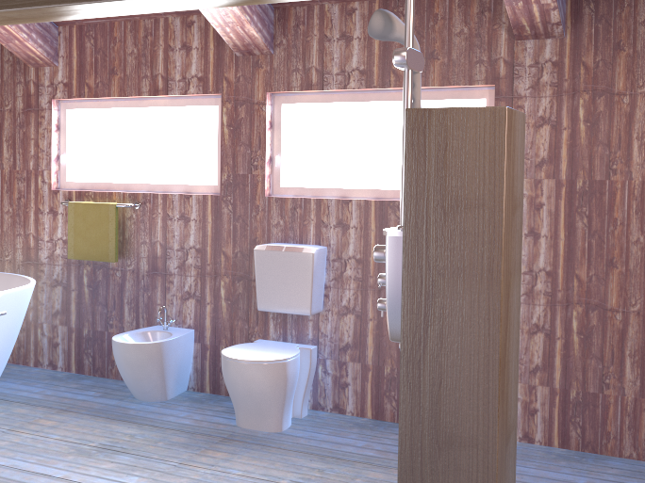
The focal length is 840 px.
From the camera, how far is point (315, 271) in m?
4.42

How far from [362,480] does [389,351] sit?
37.4 inches

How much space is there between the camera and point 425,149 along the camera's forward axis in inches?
84.1

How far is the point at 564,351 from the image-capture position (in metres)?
4.09

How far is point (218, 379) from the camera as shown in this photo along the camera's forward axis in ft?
16.0

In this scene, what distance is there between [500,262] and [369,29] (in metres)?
0.76

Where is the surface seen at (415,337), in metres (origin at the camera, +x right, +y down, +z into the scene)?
(0.24, 0.25, 2.18)

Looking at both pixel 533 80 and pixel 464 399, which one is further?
pixel 533 80

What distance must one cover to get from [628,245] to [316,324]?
1.64 meters

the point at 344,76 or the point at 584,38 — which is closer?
the point at 584,38

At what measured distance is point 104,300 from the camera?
516cm

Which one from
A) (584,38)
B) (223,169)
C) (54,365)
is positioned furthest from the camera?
(54,365)

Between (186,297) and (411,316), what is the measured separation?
9.60 ft

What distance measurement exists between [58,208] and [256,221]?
144 centimetres

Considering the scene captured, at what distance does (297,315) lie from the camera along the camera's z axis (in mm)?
4636

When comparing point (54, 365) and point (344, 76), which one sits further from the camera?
point (54, 365)

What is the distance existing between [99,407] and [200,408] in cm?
55

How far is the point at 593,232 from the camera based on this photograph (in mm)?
3996

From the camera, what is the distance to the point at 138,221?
5.02 m

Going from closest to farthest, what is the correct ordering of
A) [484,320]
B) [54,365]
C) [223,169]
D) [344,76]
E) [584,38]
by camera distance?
1. [484,320]
2. [584,38]
3. [344,76]
4. [223,169]
5. [54,365]

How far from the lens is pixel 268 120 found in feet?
15.2

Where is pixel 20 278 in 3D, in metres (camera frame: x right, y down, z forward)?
(-1.82, 0.22, 4.93)

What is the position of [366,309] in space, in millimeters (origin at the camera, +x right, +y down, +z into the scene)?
(230, 358, 4472)
